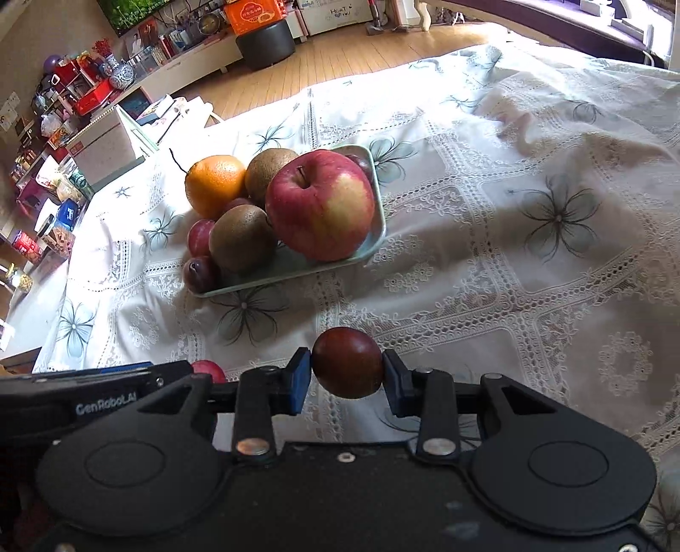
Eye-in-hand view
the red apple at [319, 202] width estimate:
7.8 cm
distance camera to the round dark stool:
169.7 cm
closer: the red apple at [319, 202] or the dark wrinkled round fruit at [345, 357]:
the dark wrinkled round fruit
